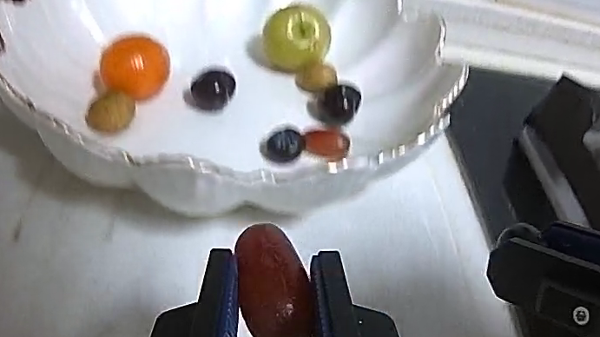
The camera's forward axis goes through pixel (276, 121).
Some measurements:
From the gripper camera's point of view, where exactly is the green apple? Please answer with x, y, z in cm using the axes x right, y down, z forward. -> (1.5, -6.0, 35.4)
